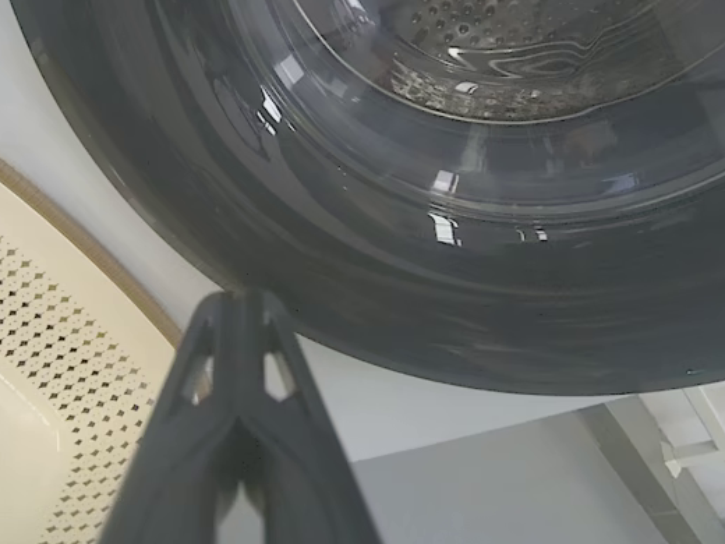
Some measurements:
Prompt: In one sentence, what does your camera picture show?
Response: My gripper is in front of the dark door of a front-loading washing machine, with a cream perforated basket on the left.

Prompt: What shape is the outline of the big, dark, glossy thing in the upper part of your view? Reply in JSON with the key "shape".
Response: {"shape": "round"}

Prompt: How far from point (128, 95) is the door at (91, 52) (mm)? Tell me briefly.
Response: The actual distance between the door at (91, 52) and point (128, 95) is close to 27 mm.

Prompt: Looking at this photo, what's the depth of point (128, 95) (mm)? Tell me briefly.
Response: Point (128, 95) appears at a camera distance of 313 mm.

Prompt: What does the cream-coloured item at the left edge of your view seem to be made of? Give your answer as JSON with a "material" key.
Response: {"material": "plastic"}

